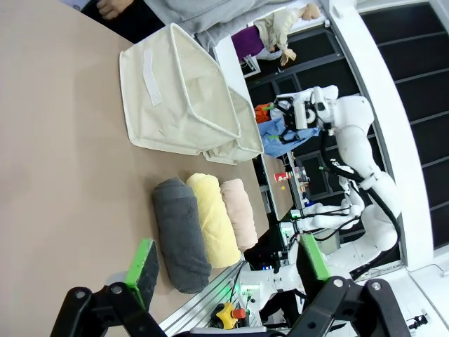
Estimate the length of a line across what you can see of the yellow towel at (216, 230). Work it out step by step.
Physical size ~ 22.1 cm
Opposite edges: (198, 173), (227, 266)
Size in the image = sqrt((227 - 198)**2 + (266 - 173)**2) = 97 px
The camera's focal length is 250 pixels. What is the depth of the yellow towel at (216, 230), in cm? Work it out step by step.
Depth = focal length * physical size / size in the image = 250 * 22.1 / 97 = 57.0 cm
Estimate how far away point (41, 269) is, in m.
0.23
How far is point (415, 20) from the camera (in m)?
2.98
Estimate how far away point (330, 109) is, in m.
0.68
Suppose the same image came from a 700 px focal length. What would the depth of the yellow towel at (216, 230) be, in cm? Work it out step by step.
Depth = focal length * physical size / size in the image = 700 * 22.1 / 97 = 159.5 cm
